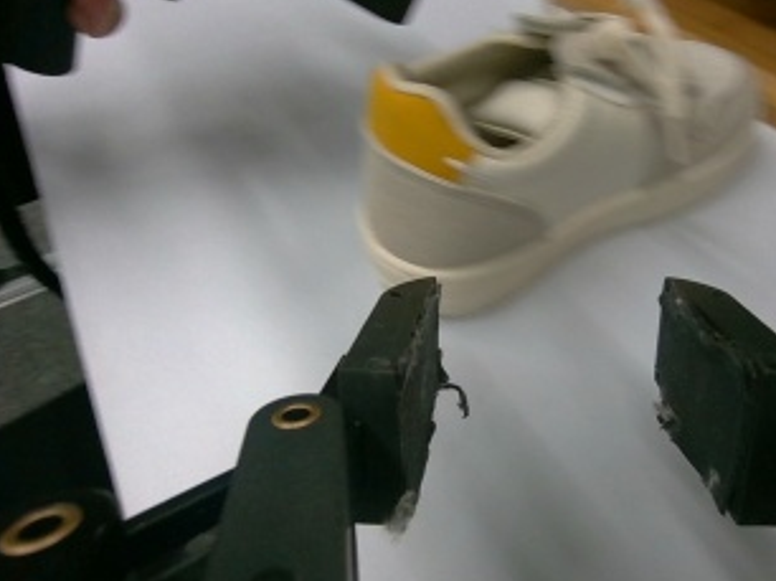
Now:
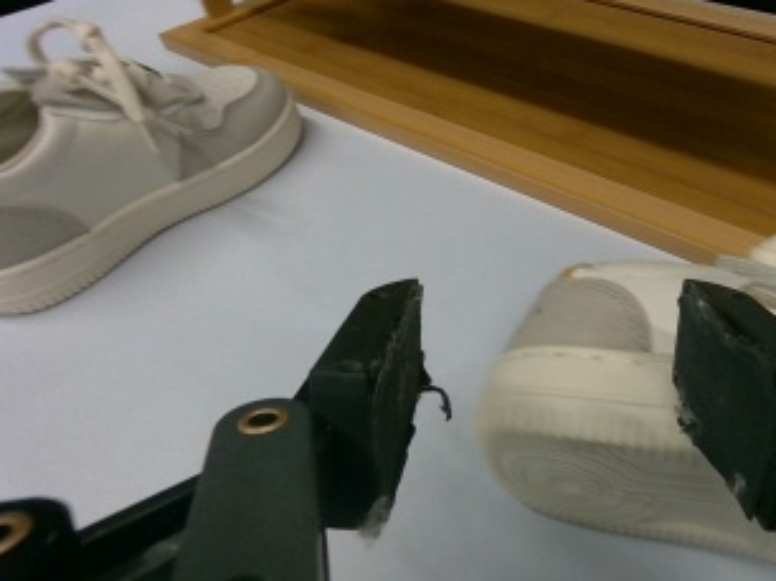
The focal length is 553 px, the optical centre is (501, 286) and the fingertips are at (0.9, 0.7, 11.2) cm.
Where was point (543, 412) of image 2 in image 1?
out of view
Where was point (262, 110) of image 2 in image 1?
[738, 113]
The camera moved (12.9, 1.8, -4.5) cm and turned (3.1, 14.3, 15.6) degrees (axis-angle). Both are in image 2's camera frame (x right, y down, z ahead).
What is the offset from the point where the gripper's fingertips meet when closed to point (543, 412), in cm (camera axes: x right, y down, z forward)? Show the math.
In image 1: out of view, so can't triangulate
Depth ≈ 12.3 cm
Right of the camera = (x − centre x) × depth / focal length = (543 − 501) × 12.3 / 553 = 0.9 cm
Down from the camera = (y − centre y) × depth / focal length = (412 − 286) × 12.3 / 553 = 2.8 cm
Offset = (right, down, depth) − fingertips = (0.9, 2.8, 12.3) − (0.9, 0.7, 11.2) = (0.0, 2.1, 1.1) cm
Is that point where the fingertips would close? no
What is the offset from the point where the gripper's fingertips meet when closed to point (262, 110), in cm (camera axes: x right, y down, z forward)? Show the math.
In image 1: (738, 113)
Lens distortion: small
With the camera's turn undone = (738, 113) rotated by (-3.1, -14.3, -15.6) degrees = (541, 119)
Disparity in x = 541 − 262 = 279 px
Pixels from centre = 541 − 501 = 40 px
Depth = (focal length × move right − pixels from centre × move ahead) / disparity = (553 × 12.9 − 40 × (-4.5)) / 279 = (7133.7 − (-180)) / 279 = 7313.7 / 279 = 26.2 cm
Right of the camera = (x − centre x) × depth / focal length = (262 − 501) × 26.2 / 553 = -11.3 cm
Down from the camera = (y − centre y) × depth / focal length = (110 − 286) × 26.2 / 553 = -8.3 cm
Offset = (right, down, depth) − fingertips = (-11.3, -8.3, 26.2) − (0.9, 0.7, 11.2) = (-12.2, -9.0, 15.0) cm
Is that point where the fingertips would close? no
